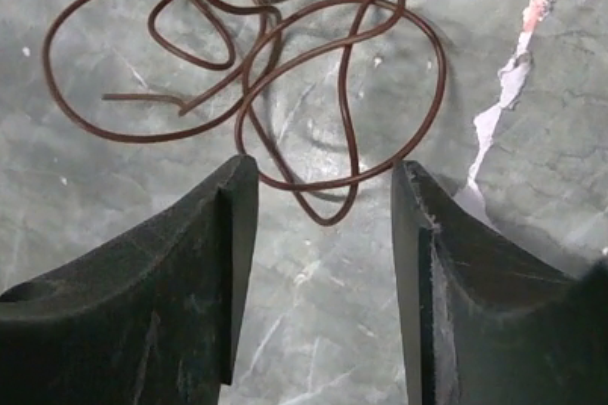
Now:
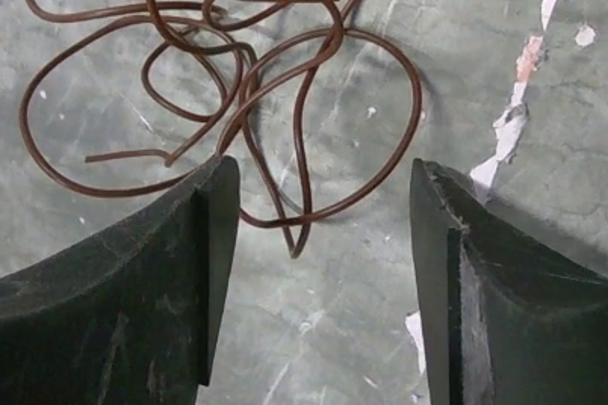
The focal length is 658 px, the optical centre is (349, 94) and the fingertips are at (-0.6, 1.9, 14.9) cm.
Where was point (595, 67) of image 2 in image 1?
[597, 17]
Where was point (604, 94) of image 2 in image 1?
[605, 42]
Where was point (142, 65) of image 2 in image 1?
[147, 19]
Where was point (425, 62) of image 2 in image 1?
[435, 14]
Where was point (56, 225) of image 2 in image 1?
[34, 187]
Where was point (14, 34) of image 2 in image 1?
out of view
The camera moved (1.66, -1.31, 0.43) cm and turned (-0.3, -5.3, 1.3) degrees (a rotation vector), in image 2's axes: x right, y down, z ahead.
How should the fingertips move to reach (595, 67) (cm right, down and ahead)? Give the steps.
Same point in image 1: (597, 17)
Lens distortion: small
Without the rotation = (597, 17) rotated by (0.3, 5.3, -1.3) degrees = (667, 4)
Parallax in x = 667 - 595 = 72 px
Pixels from centre = 667 - 349 = 318 px
Depth = (focal length * move right - pixels from centre * move ahead) / parallax = (658 * 1.66 - 318 * 0.43) / 72 = (1092.28 - 136.74) / 72 = 955.54 / 72 = 13.3 cm
Right of the camera = (x - centre x) * depth / focal length = (595 - 349) * 13.3 / 658 = 5.0 cm
Down from the camera = (y - centre y) * depth / focal length = (67 - 94) * 13.3 / 658 = -0.5 cm
Offset = (right, down, depth) - fingertips = (5.0, -0.5, 13.3) - (-0.6, 1.9, 14.9) = (5.6, -2.4, -1.6) cm
Is that point where the fingertips would close? no
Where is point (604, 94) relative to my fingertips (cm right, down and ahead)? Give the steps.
Same point in image 1: (605, 42)
Lens distortion: small
Without the rotation = (605, 42) rotated by (0.3, 5.3, -1.3) degrees = (677, 30)
Parallax in x = 677 - 604 = 73 px
Pixels from centre = 677 - 349 = 328 px
Depth = (focal length * move right - pixels from centre * move ahead) / parallax = (658 * 1.66 - 328 * 0.43) / 73 = (1092.28 - 141.04) / 73 = 951.24 / 73 = 13.0 cm
Right of the camera = (x - centre x) * depth / focal length = (604 - 349) * 13.0 / 658 = 5.0 cm
Down from the camera = (y - centre y) * depth / focal length = (94 - 94) * 13.0 / 658 = 0.0 cm
Offset = (right, down, depth) - fingertips = (5.0, 0.0, 13.0) - (-0.6, 1.9, 14.9) = (5.6, -1.9, -1.9) cm
Is that point where the fingertips would close? no
